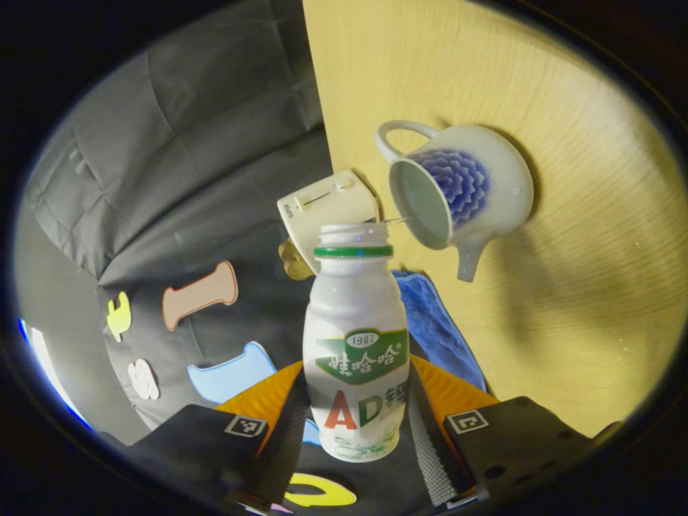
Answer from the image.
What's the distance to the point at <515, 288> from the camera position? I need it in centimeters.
16.5 centimeters
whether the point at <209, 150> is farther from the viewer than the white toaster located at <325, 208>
Yep
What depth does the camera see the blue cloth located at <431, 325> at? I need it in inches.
13.8 inches
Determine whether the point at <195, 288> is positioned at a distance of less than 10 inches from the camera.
Nope
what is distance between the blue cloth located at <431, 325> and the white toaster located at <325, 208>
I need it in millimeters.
294 millimeters
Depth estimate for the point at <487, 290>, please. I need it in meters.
0.211 meters
